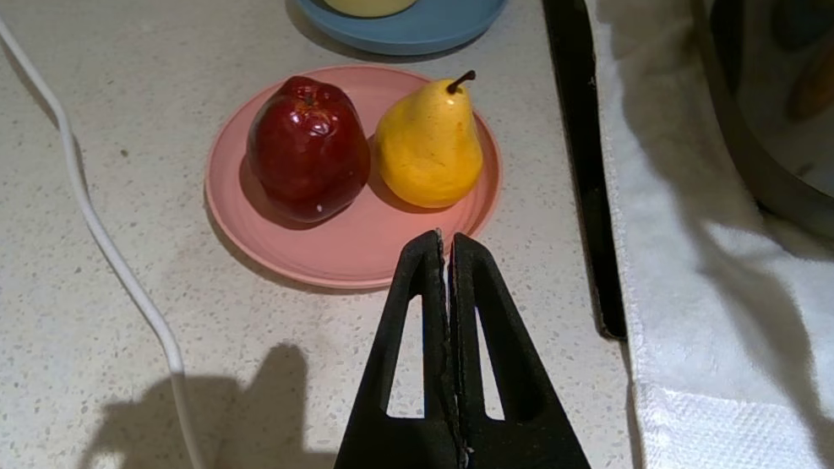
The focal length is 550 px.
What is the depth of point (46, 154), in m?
0.406
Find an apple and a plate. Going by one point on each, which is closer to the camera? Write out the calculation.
Apple: at (307, 147), depth ≈ 31.4 cm
Plate: at (343, 254), depth ≈ 35.8 cm
Depths: 31.4 < 35.8
Closer to the camera: apple
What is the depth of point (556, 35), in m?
0.481
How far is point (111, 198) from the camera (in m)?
0.385
